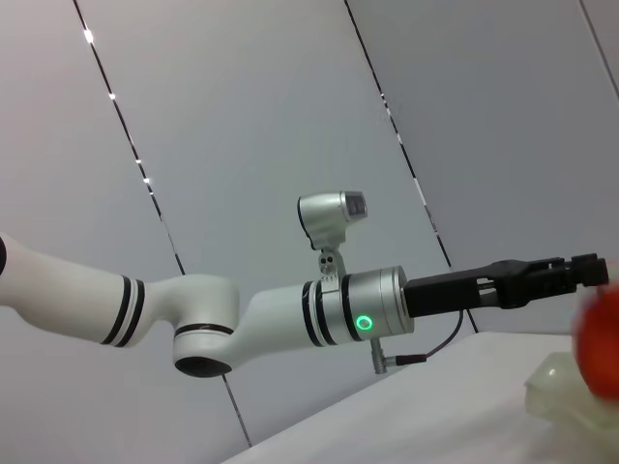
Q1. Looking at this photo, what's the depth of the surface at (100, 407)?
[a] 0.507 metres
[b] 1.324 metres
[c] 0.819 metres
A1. c

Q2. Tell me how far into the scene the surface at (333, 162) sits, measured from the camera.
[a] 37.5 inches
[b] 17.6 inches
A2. a

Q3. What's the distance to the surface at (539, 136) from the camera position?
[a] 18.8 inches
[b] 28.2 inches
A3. b

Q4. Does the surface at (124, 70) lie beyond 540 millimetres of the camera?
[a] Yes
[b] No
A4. a

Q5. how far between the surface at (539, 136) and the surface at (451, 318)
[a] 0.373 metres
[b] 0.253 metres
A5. a

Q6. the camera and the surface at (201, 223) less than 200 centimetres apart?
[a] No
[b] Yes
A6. b

